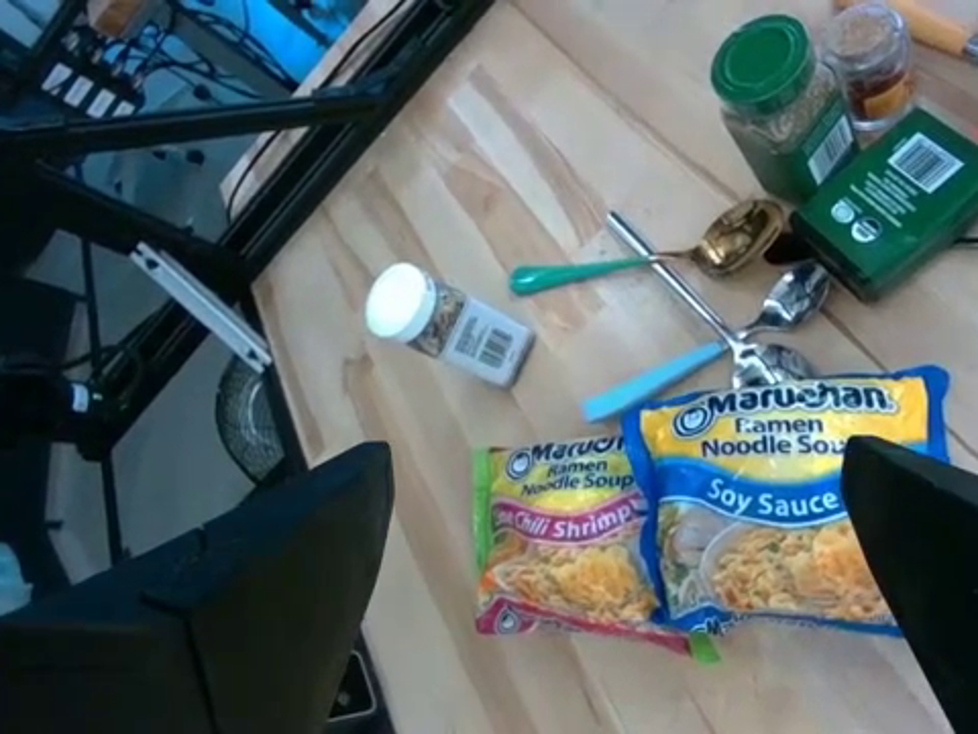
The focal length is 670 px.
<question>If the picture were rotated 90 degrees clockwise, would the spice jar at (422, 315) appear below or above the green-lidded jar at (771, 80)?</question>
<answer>above</answer>
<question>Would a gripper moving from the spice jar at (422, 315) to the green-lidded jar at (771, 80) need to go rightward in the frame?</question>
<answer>yes</answer>
